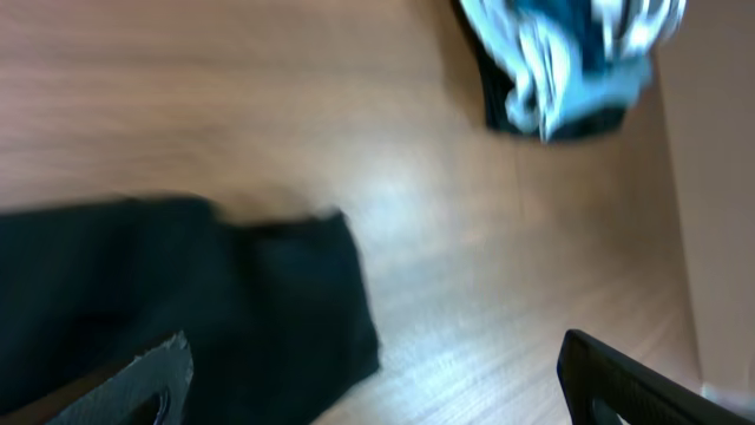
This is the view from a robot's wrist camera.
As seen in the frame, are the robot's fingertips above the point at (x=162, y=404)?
Yes.
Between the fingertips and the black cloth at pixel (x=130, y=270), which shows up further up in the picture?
The black cloth at pixel (x=130, y=270).
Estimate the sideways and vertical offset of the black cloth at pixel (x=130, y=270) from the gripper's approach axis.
Left 125 mm, down 39 mm.
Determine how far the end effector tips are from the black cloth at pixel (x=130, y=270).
Approx. 158 mm.
